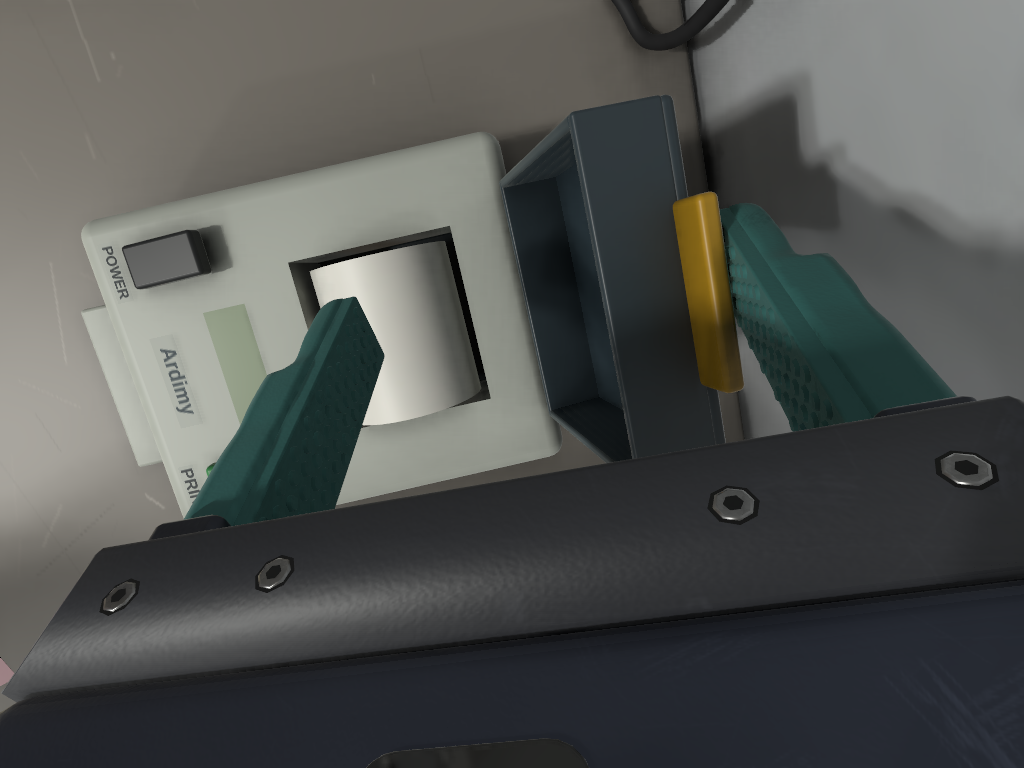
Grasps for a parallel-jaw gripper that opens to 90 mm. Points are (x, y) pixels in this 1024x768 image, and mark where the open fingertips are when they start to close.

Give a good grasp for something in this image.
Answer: [[154, 205], [187, 312]]

